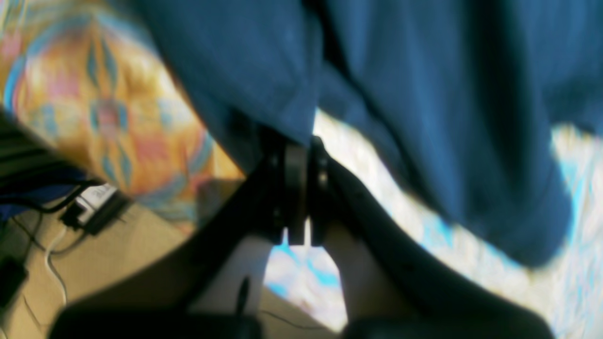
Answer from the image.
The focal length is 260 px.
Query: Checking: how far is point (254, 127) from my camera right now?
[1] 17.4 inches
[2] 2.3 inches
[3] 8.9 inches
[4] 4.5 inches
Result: [4] 4.5 inches
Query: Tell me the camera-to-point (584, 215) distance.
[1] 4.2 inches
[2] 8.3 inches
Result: [2] 8.3 inches
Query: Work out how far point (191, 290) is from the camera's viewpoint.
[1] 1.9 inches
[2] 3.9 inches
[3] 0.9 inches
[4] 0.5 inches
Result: [1] 1.9 inches
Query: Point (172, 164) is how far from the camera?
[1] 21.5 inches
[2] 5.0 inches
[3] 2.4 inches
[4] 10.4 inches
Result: [2] 5.0 inches
